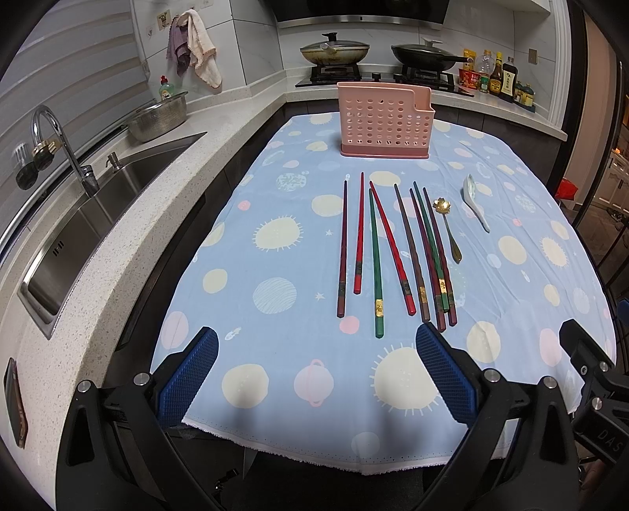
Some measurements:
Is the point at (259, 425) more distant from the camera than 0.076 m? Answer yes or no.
yes
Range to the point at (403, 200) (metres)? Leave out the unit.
0.343
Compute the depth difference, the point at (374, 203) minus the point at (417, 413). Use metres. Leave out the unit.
0.184
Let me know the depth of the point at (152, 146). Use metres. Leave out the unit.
0.581
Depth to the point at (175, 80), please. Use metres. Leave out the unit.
0.684
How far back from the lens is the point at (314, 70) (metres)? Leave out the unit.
0.849
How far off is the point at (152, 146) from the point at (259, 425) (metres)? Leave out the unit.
0.793
